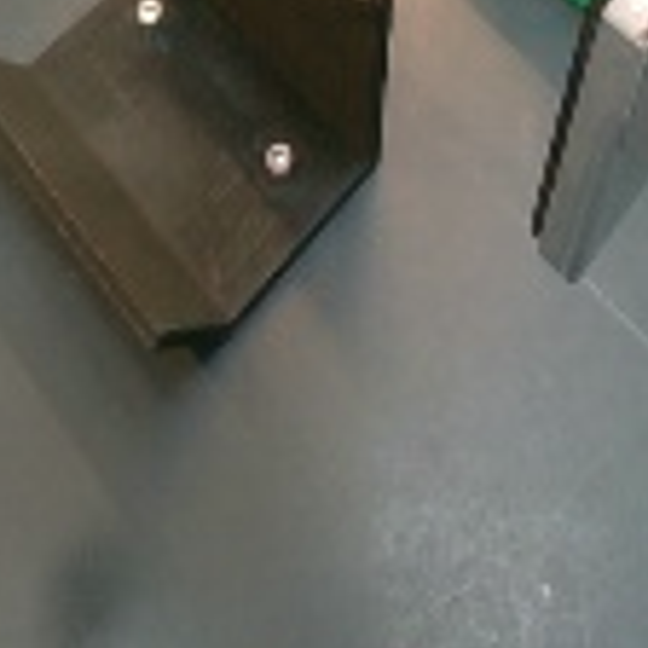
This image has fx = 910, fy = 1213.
> Give the depth of the surface at [378, 483] relative to the camera.
Around 0.301 m.
> depth check: the surface at [245, 37] vs the surface at [8, 465], which is farther
The surface at [245, 37] is farther.
> between the surface at [37, 159] and the surface at [454, 54] which is further from camera
I think the surface at [454, 54].
> The surface at [78, 436]: more than 0.5 m from the lens or not? Reply YES or NO.
NO
> Not the pixel distance, the real one: how far is the surface at [454, 54] from the surface at [78, 436]?
Just about 0.183 m.
> How far is the surface at [297, 274] from me, looking through this camera?
0.326 m or so.
